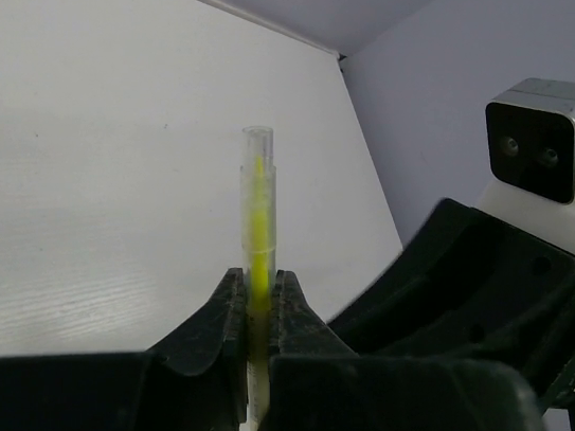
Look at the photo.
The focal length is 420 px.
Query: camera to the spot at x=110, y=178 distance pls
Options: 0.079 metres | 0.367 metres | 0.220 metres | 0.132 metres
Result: 0.367 metres
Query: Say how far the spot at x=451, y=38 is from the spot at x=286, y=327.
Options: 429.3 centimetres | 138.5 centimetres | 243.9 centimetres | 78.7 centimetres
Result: 78.7 centimetres
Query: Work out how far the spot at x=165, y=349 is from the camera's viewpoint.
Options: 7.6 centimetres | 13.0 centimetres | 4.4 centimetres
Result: 7.6 centimetres
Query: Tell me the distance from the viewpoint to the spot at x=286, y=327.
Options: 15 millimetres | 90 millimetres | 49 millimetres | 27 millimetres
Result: 90 millimetres
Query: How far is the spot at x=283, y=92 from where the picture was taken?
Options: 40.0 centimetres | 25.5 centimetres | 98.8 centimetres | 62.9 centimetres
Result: 62.9 centimetres
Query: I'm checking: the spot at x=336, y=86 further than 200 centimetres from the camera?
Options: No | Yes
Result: No
